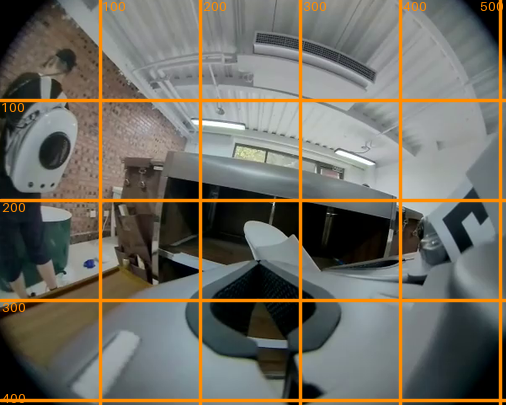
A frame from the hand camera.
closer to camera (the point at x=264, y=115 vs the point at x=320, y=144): The point at x=264, y=115.
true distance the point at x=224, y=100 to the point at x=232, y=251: 2.85 m.
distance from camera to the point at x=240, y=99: 2.07 m.
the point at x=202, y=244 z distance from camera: 0.48 m.
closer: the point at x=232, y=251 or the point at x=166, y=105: The point at x=232, y=251.
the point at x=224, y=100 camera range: 2.14 m.
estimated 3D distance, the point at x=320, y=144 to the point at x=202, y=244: 3.83 m.
